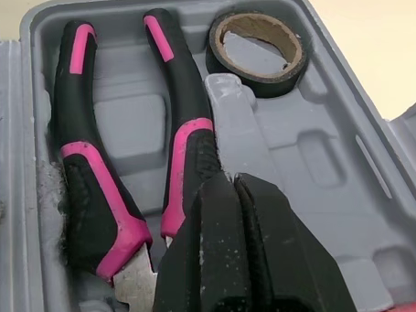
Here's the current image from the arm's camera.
**Question:** Which is closer to the camera if you compare the tape roll located at (259,39) and the pink-and-black pliers located at (97,200)?
**Answer:** the pink-and-black pliers

**Question:** the camera and the spot at (251,138) more than 27 centimeters apart?
**Answer:** no

**Question:** Checking: how far is the spot at (51,6) from my camera right now?
**Answer:** 13.5 centimeters

**Question:** what is distance of the spot at (44,156) to the camera
**Answer:** 10.9 centimeters

**Question:** Looking at this photo, what's the depth of the spot at (8,137)?
**Answer:** 11.0 centimeters

**Question:** the camera and the spot at (234,182) less than 17 centimeters apart?
**Answer:** yes

**Question:** Find the depth of the spot at (285,271).
**Answer:** 6.0 centimeters

